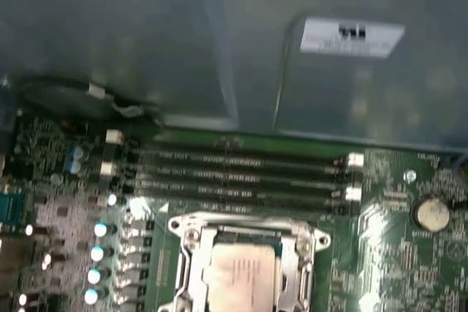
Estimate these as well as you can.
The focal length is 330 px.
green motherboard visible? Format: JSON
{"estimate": true}
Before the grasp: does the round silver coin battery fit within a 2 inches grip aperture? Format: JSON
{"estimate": true}
